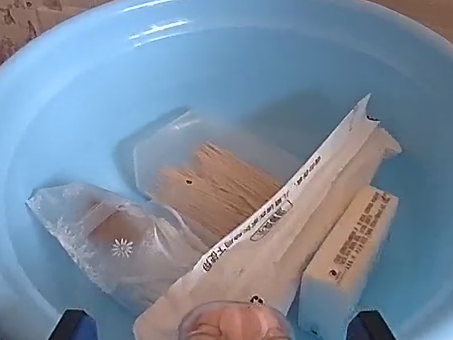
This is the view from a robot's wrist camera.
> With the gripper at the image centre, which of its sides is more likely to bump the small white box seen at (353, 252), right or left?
Right
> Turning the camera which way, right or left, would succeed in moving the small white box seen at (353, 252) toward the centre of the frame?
Right
